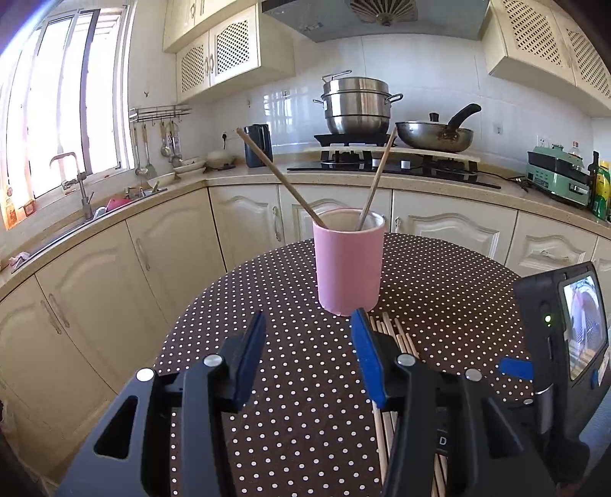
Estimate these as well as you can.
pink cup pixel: (348, 263)
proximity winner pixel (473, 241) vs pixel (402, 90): Pixel (473, 241)
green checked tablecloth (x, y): Not in frame
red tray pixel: Red tray not found
